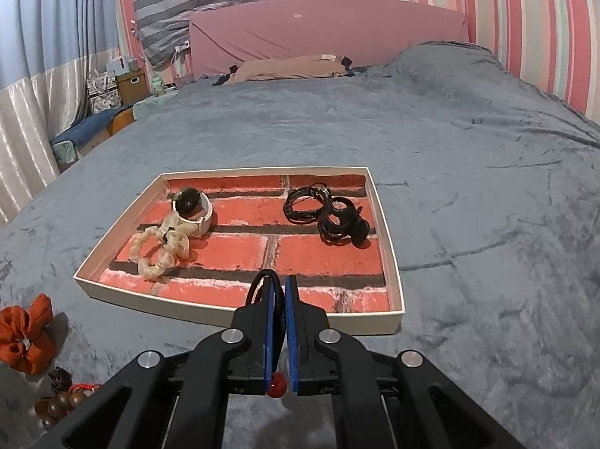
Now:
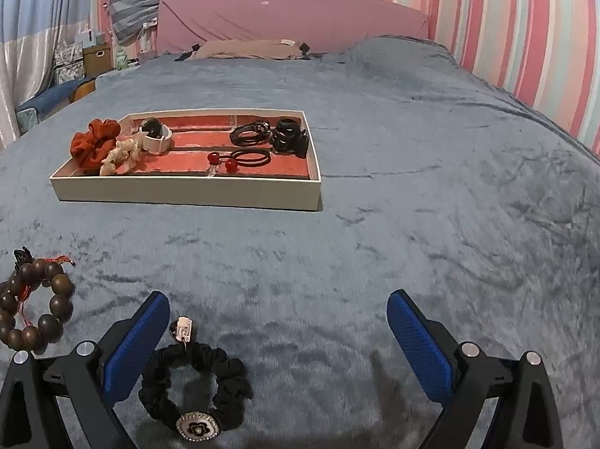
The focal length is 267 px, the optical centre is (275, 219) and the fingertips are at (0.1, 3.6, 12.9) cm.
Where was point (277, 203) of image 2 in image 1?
[350, 332]
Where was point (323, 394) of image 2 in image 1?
out of view
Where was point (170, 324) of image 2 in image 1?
out of view
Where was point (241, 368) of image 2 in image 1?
out of view
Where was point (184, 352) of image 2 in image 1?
out of view
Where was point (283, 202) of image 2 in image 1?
[361, 329]
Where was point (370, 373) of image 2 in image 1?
out of view
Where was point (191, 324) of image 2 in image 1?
out of view
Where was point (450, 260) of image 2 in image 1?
[528, 382]
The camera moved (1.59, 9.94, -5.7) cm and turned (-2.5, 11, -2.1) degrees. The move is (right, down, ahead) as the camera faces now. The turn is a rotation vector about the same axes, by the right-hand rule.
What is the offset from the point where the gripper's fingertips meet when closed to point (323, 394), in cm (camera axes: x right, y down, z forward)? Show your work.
In image 1: out of view, so can't triangulate
Depth: about 13.6 cm
Right of the camera: about 2.9 cm
Down from the camera: about 10.8 cm
Offset = (right, down, depth) - fingertips = (2.9, 10.8, 13.6) - (0.1, 3.6, 12.9) = (2.8, 7.2, 0.7) cm
Between the fingers? no
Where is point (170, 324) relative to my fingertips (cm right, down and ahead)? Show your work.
In image 1: out of view, so can't triangulate
Depth: about 15.4 cm
Right of the camera: about -6.8 cm
Down from the camera: about 6.9 cm
Offset = (right, down, depth) - fingertips = (-6.8, 6.9, 15.4) - (0.1, 3.6, 12.9) = (-6.9, 3.3, 2.5) cm
Between the fingers? no
